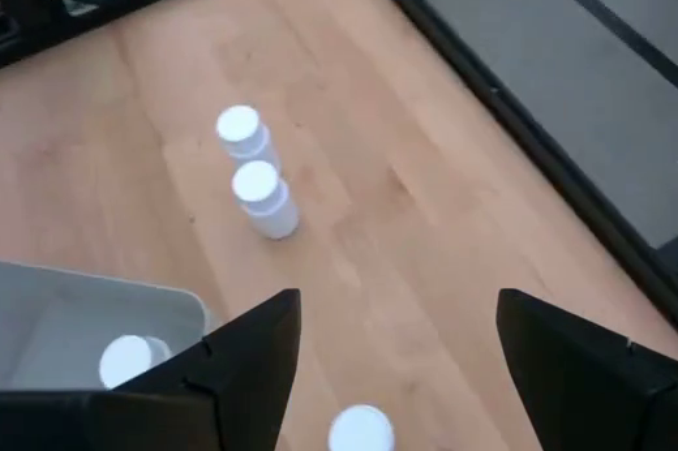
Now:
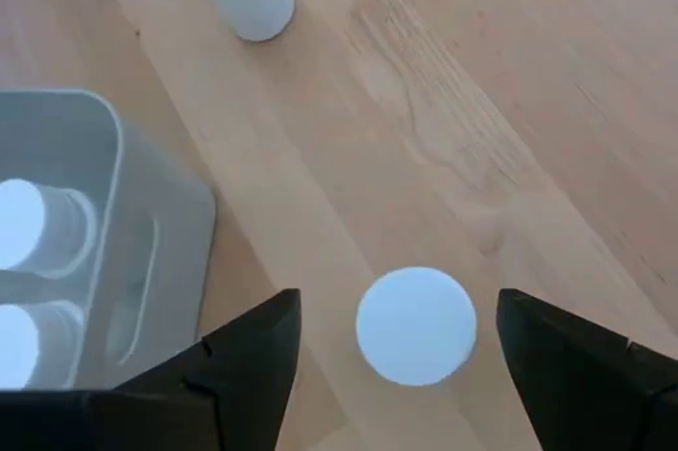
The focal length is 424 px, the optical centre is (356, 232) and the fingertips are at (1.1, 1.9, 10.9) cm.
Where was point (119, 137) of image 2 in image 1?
[206, 320]
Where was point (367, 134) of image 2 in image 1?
[339, 307]
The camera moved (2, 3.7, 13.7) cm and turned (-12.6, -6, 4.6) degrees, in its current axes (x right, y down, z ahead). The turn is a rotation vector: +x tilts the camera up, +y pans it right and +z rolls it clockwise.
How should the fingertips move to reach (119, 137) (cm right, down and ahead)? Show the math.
Match in image 1: (206, 320)
Lens distortion: small
With the camera's turn undone = (206, 320) rotated by (12.6, 6, -4.6) degrees = (261, 234)
Shift in x = 261 - 119 = 142 px
Pixels from centre = 261 - 356 = -95 px
Depth = (focal length * move right - pixels from centre * move ahead) / shift = (424 * 2 - (-95) * 13.7) / 142 = (848 - (-1301.5)) / 142 = 2149.5 / 142 = 15.1 cm
Right of the camera = (x - centre x) * depth / focal length = (119 - 356) * 15.1 / 424 = -8.4 cm
Down from the camera = (y - centre y) * depth / focal length = (137 - 232) * 15.1 / 424 = -3.4 cm
Offset = (right, down, depth) - fingertips = (-8.4, -3.4, 15.1) - (1.1, 1.9, 10.9) = (-9.5, -5.3, 4.2) cm
Would the fingertips close on that exact spot? no
